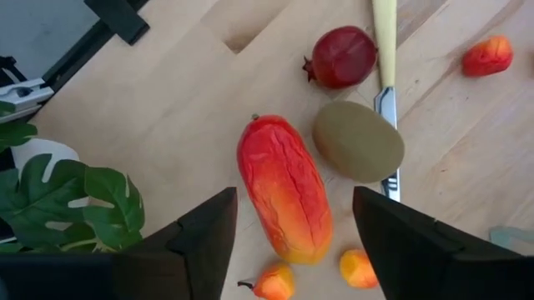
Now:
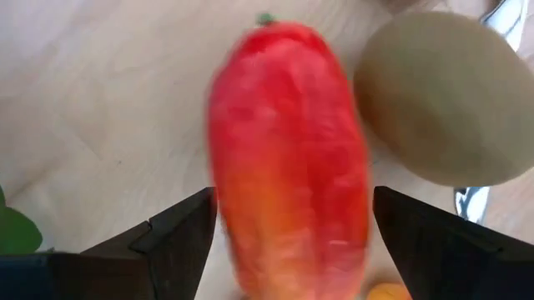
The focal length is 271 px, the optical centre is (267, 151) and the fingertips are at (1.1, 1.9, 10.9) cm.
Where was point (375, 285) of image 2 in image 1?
[345, 252]
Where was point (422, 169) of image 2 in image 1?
[350, 175]
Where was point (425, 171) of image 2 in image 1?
[352, 175]
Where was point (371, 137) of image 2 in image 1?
[326, 161]
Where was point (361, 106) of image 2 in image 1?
[316, 146]
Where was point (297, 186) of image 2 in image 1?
[289, 184]
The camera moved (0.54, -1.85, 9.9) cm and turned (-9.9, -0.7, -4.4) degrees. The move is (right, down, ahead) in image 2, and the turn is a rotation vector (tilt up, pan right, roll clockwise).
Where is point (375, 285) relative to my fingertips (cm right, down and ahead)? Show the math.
Same point in image 1: (345, 252)
Lens distortion: small
With the camera's turn undone = (345, 252) rotated by (9.9, 0.7, 4.4) degrees = (339, 207)
Parallax in y = 207 - 285 = -78 px
Pixels from centre = 207 - 151 = 56 px
Depth = (focal length * move down - pixels from centre * move ahead) / parallax = (271 * (-1.85) - 56 * 9.9) / (-78) = (-501.35 - 554.4) / (-78) = -1055.75 / (-78) = 13.5 cm
Right of the camera = (x - centre x) * depth / focal length = (375 - 267) * 13.5 / 271 = 5.4 cm
Down from the camera = (y - centre y) * depth / focal length = (285 - 151) * 13.5 / 271 = 6.7 cm
From the fingertips = (right, down, depth) - fingertips = (5.4, 6.7, 13.5) - (1.1, 1.9, 10.9) = (4.3, 4.8, 2.6) cm
If I closed now, would that point be between the fingertips? no
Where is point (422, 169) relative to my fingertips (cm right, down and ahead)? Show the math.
Same point in image 1: (350, 175)
Lens distortion: small
With the camera's turn undone = (350, 175) rotated by (9.9, 0.7, 4.4) degrees = (353, 135)
Parallax in x = 353 - 422 = -69 px
Pixels from centre = 353 - 267 = 86 px
Depth = (focal length * move right - pixels from centre * move ahead) / parallax = (271 * 0.54 - 86 * 9.9) / (-69) = (146.34 - 851.4) / (-69) = -705.06 / (-69) = 10.2 cm
Right of the camera = (x - centre x) * depth / focal length = (422 - 267) * 10.2 / 271 = 5.8 cm
Down from the camera = (y - centre y) * depth / focal length = (169 - 151) * 10.2 / 271 = 0.7 cm
From the fingertips = (right, down, depth) - fingertips = (5.8, 0.7, 10.2) - (1.1, 1.9, 10.9) = (4.7, -1.2, -0.7) cm
If I closed now, would that point be between the fingertips? maybe
